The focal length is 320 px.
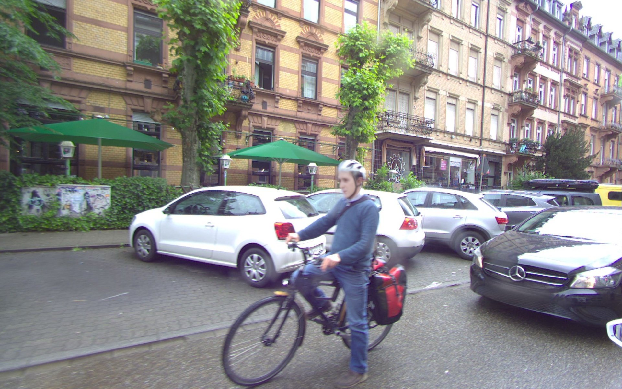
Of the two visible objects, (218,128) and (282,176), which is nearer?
(218,128)

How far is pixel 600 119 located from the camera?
116ft

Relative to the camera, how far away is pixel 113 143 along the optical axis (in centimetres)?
1132

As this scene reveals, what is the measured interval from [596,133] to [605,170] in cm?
442

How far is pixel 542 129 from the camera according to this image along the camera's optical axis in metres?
28.2

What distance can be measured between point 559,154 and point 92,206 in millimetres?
27186

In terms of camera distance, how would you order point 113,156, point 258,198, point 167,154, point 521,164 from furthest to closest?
point 521,164 > point 167,154 > point 113,156 > point 258,198

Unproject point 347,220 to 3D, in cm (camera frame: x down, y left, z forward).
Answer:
(17, -26, 248)

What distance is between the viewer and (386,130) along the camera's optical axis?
56.3ft

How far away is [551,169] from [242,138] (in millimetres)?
21866

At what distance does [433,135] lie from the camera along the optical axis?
20662 mm

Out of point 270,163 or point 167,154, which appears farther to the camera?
point 270,163

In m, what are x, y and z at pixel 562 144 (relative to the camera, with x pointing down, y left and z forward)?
(-3.71, -18.21, 23.30)

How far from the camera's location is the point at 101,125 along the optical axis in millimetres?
9387

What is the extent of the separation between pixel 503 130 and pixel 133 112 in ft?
82.8

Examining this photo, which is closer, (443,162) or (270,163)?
(270,163)

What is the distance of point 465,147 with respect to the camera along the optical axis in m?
22.5

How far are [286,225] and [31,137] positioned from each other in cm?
1022

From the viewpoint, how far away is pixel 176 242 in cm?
535

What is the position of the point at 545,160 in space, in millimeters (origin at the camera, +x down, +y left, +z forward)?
(-2636, -17454, 24017)

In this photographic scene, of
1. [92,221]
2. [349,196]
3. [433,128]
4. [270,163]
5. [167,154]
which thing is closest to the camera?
[349,196]

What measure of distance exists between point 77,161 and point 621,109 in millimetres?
51906

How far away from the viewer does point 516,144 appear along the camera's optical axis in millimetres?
23947
